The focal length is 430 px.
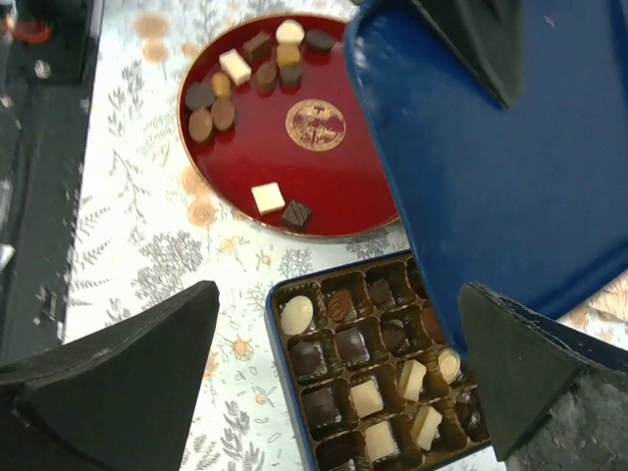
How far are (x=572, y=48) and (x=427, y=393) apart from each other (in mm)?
301

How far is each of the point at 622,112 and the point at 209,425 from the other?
1.247 feet

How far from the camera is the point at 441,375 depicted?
381 mm

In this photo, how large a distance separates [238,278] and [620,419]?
380 millimetres

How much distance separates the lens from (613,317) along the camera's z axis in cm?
46.2

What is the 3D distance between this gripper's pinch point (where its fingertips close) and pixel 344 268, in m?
0.237

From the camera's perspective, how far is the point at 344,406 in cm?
35.9

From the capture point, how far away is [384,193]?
1.552ft

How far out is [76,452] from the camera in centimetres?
7.3

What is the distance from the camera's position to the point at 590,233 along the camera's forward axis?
0.231 metres

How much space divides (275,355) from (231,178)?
7.45 inches

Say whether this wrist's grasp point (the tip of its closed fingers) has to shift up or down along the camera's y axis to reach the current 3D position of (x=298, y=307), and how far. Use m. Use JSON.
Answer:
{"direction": "down", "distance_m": 0.046}

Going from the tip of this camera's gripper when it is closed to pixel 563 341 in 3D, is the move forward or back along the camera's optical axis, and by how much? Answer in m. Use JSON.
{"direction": "back", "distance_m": 0.061}

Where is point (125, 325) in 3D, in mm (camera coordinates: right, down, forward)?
(-46, 22, 106)

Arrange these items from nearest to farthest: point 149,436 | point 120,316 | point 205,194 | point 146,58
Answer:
point 149,436
point 120,316
point 205,194
point 146,58

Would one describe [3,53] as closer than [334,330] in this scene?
No

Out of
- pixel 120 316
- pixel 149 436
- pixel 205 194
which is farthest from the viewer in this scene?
pixel 205 194

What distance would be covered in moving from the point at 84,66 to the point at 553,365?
0.546 meters

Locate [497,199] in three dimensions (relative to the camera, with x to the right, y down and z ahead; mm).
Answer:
(93, -18, 209)

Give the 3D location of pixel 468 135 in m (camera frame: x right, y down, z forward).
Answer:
(0.074, -0.048, 0.199)

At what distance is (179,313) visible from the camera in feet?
0.379

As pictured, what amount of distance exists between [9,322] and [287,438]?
26.0 cm

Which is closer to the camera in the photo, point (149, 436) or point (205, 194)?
point (149, 436)

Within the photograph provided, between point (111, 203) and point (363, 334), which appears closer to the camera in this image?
point (363, 334)

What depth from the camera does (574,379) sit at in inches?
2.88

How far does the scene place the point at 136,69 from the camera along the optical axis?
0.494 meters

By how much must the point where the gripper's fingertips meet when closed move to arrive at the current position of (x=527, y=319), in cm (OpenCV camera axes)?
(4.5, 0.1, -4.6)
